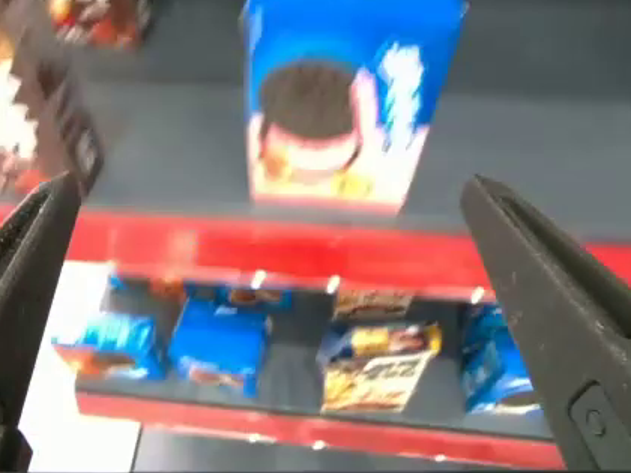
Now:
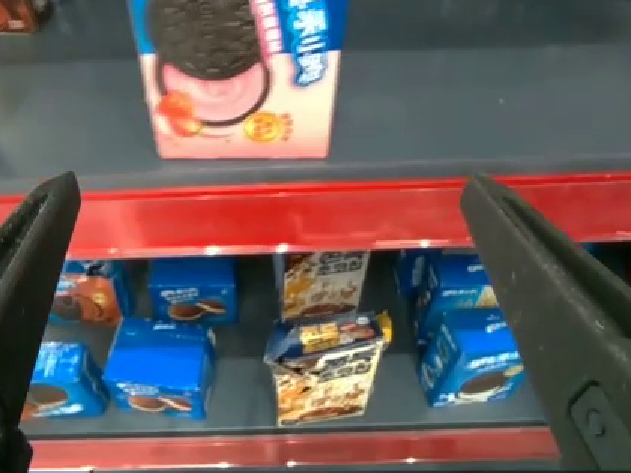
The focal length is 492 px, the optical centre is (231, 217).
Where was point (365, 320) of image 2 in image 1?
[416, 330]
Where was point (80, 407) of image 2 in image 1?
[146, 372]
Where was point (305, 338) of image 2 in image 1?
[357, 341]
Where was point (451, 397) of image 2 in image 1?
[489, 406]
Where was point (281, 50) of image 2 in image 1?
[376, 122]
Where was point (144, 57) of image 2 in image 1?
[253, 118]
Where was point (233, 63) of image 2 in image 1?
[331, 130]
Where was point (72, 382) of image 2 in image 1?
[141, 351]
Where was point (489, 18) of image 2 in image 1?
[578, 65]
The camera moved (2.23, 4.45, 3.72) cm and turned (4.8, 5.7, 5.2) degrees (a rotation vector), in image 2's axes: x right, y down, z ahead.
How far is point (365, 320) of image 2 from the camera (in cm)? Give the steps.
Match in image 1: (416, 330)
Lens distortion: small
With the camera's turn undone = (416, 330) rotated by (-4.8, -5.7, -5.2) degrees = (376, 355)
Shift in y = 355 − 320 = 35 px
Pixels from centre = 355 − 217 = 138 px
Depth = (focal length × move down − pixels from centre × move ahead) / shift = (492 × 4.45 − 138 × 3.72) / 35 = (2189.4 − 513.36) / 35 = 1676.04 / 35 = 47.9 cm
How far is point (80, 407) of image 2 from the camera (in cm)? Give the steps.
Match in image 1: (146, 372)
Lens distortion: small
With the camera's turn undone = (146, 372) rotated by (-4.8, -5.7, -5.2) degrees = (108, 432)
Shift in x = 108 − 80 = 28 px
Pixels from centre = 108 − 231 = -123 px
Depth = (focal length × move right − pixels from centre × move ahead) / shift = (492 × 2.23 − (-123) × 3.72) / 28 = (1097.16 − (-457.56)) / 28 = 1554.72 / 28 = 55.5 cm
